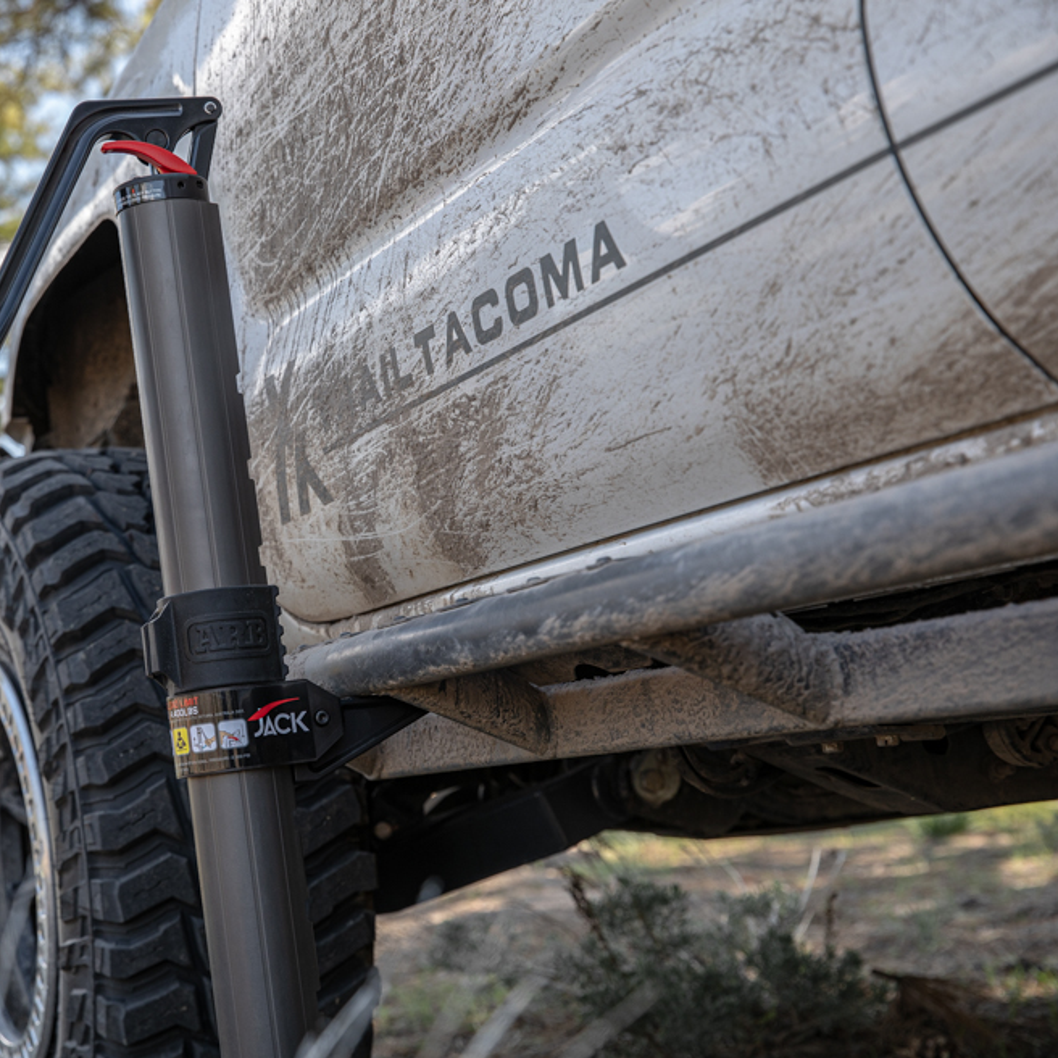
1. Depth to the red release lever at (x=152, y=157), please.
~118.7 centimetres.
